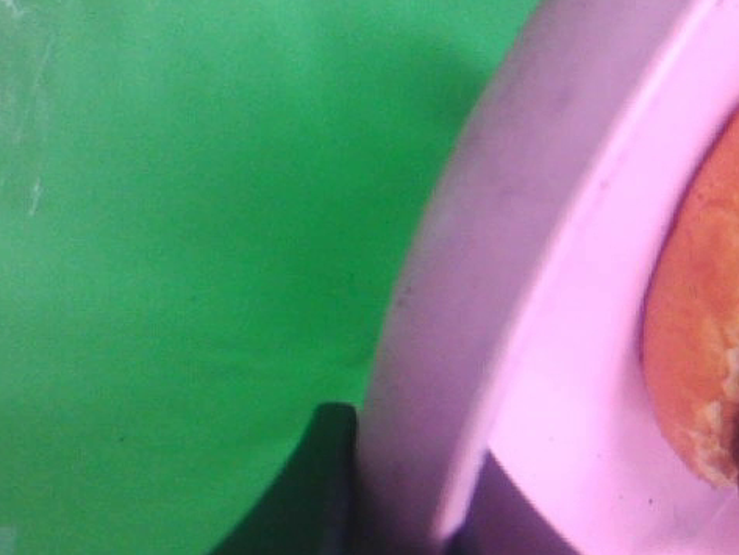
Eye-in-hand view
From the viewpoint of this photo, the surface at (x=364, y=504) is 9.6 cm away.
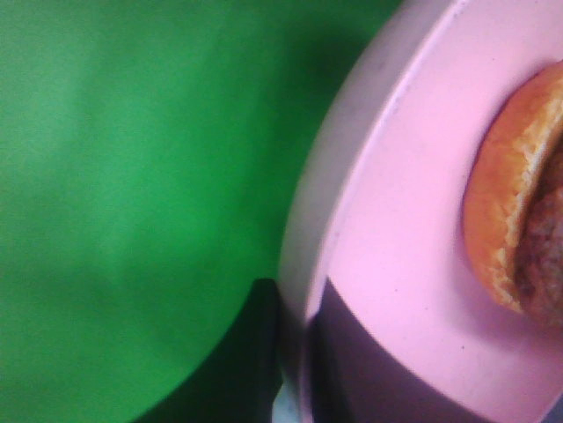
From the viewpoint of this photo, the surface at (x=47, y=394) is 18.3 cm away.
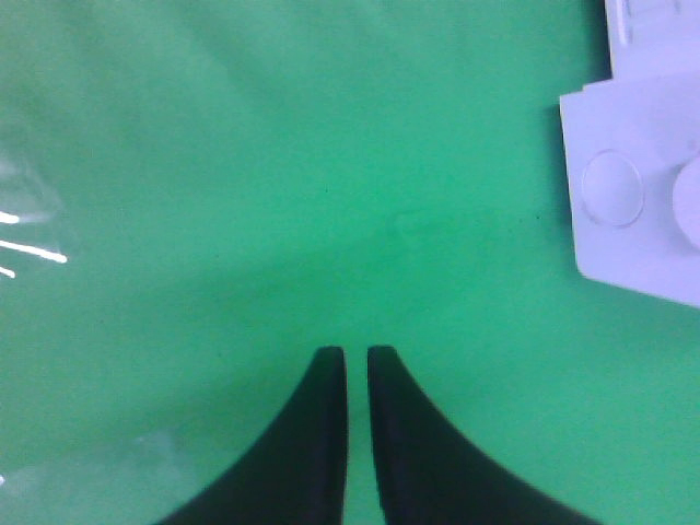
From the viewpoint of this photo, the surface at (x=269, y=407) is 24.9 cm away.
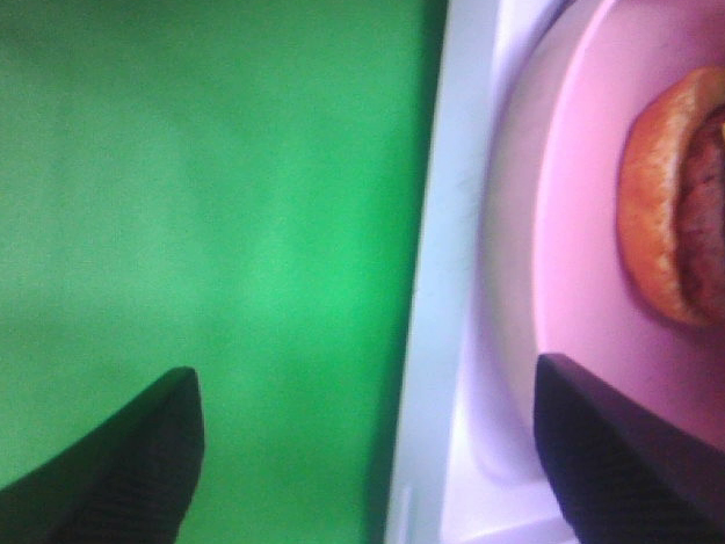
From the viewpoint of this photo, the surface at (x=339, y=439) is 23.0 cm away.
